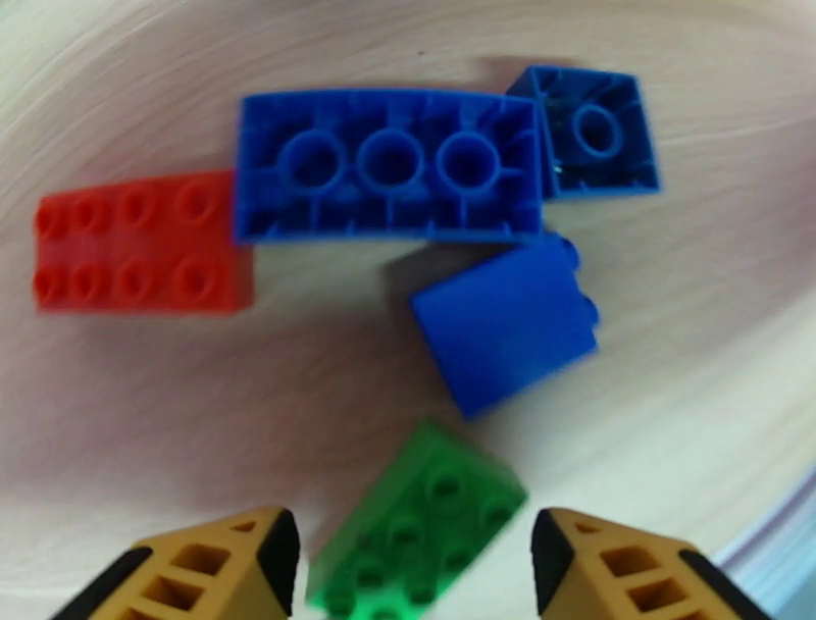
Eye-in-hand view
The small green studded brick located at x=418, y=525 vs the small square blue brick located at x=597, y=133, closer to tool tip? the small green studded brick
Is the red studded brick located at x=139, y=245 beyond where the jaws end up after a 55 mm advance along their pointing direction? no
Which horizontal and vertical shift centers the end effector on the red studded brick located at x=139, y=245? left by 64 mm, up by 62 mm
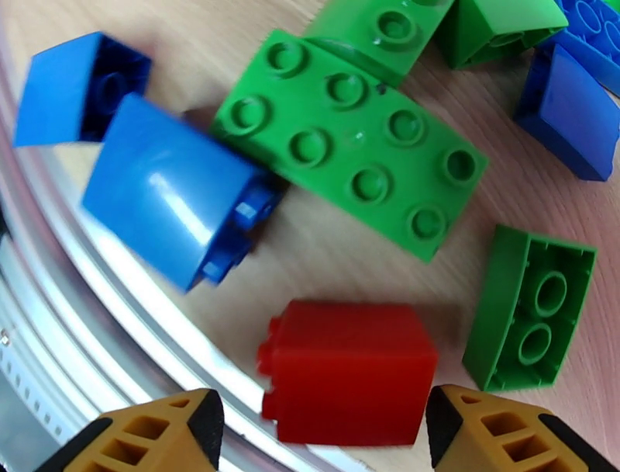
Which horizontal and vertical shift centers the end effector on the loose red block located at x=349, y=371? right by 4 mm, up by 27 mm
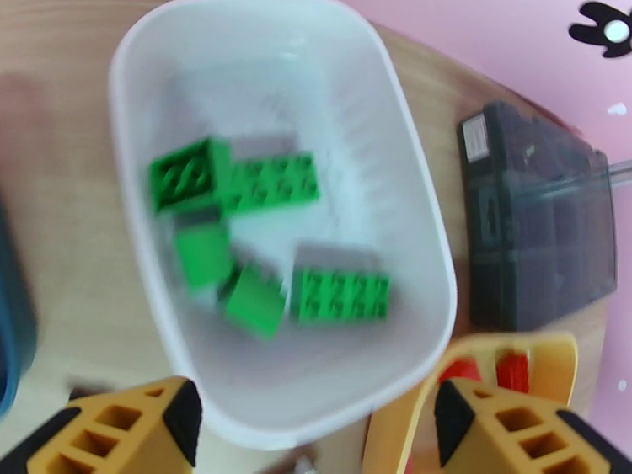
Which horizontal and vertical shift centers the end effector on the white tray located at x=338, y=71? right by 15 mm, up by 73 mm
